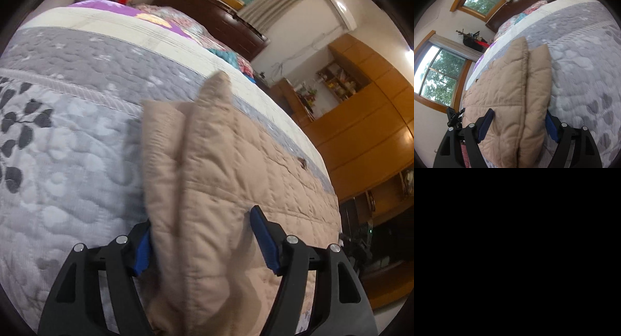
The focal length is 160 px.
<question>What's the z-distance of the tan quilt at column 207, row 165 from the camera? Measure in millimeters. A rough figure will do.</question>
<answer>110</answer>
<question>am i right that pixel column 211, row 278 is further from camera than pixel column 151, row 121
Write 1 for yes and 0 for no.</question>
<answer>0</answer>
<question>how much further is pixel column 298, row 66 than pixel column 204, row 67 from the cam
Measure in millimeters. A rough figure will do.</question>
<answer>1857</answer>
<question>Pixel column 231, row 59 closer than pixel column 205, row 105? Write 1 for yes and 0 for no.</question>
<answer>0</answer>
